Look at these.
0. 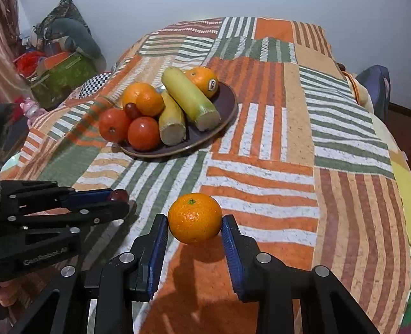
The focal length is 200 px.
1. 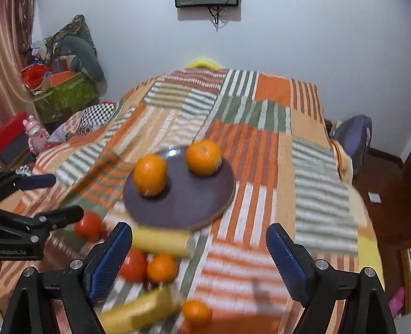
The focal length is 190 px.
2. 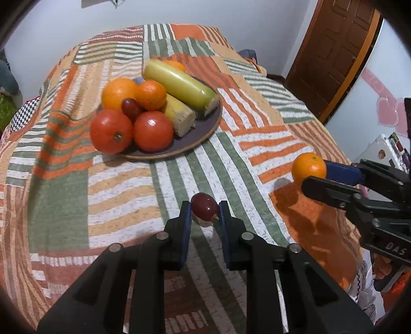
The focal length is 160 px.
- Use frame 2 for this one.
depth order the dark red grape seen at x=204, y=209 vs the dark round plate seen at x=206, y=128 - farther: The dark round plate
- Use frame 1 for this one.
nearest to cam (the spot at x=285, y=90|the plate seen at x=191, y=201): The plate seen at x=191, y=201
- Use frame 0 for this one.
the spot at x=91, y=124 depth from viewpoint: 33.3 centimetres
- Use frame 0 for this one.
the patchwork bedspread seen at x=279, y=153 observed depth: 21.1 centimetres
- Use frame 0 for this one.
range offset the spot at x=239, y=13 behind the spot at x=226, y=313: 85.6 centimetres
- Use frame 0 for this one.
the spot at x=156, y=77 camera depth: 41.6 centimetres
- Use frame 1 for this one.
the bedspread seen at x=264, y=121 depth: 45.2 centimetres
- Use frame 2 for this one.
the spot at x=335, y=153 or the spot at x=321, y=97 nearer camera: The spot at x=335, y=153
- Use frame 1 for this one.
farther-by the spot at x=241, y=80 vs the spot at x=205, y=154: 24.7 centimetres
